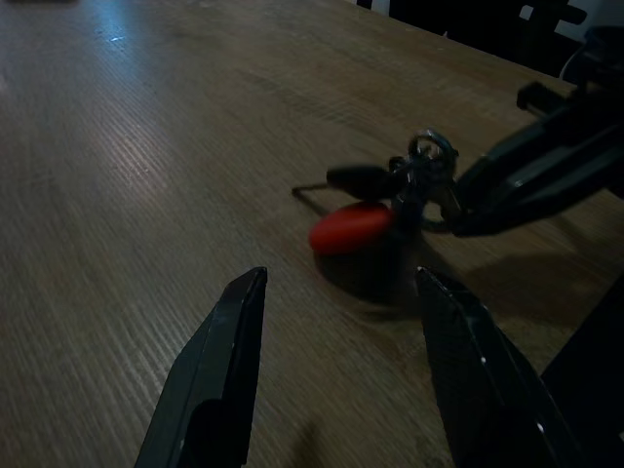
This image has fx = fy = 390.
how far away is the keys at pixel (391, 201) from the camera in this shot 186 mm.
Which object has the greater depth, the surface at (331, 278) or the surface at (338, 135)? The surface at (338, 135).
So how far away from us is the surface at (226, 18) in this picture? 458 mm.
